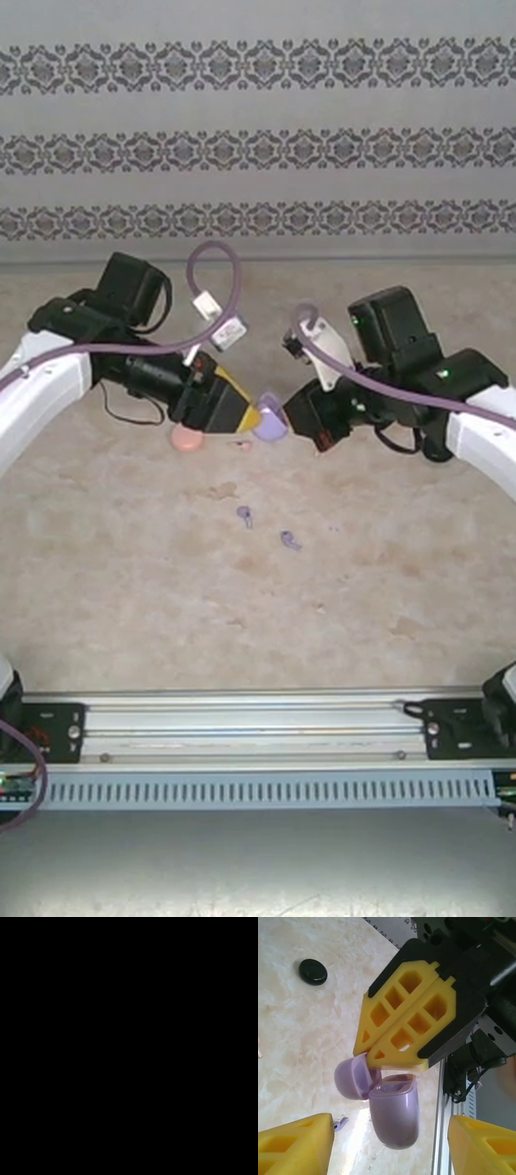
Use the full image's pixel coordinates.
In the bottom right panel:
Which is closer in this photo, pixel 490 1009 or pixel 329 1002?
pixel 490 1009

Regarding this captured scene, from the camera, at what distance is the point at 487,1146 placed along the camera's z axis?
0.06 metres

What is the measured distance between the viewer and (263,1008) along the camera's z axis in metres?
0.31

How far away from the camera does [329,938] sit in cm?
44.8

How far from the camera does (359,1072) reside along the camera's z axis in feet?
0.35

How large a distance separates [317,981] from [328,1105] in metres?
0.21

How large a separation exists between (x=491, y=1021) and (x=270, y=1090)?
269 millimetres

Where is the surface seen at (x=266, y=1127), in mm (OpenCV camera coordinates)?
(-146, 99, 254)

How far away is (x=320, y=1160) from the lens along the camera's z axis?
0.08 meters

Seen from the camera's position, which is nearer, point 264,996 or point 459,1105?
point 264,996

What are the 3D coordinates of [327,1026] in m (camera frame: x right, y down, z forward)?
(-0.100, -0.032, 0.360)

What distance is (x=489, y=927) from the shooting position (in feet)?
0.31

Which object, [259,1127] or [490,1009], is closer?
[490,1009]

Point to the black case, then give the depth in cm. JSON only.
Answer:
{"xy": [313, 970], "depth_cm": 36.5}

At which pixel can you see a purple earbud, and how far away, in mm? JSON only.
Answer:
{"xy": [341, 1121], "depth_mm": 310}

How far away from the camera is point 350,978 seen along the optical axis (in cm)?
43.9

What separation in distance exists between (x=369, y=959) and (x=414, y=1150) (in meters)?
0.42

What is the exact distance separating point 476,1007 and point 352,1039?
30.6 centimetres

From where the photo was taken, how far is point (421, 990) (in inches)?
4.05
